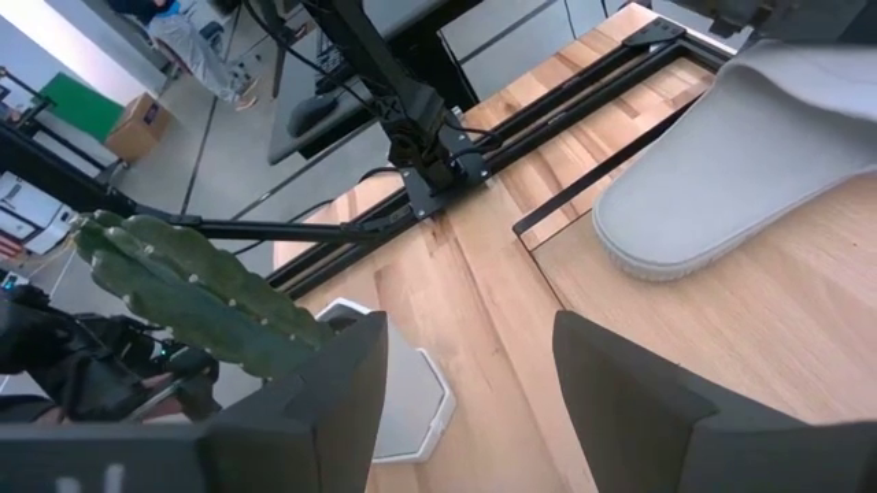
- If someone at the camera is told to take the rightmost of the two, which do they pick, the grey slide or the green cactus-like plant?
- the grey slide
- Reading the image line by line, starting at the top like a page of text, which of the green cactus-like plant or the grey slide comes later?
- the green cactus-like plant
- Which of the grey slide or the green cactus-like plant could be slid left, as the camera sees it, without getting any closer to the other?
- the green cactus-like plant
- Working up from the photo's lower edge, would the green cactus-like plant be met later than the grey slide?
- no
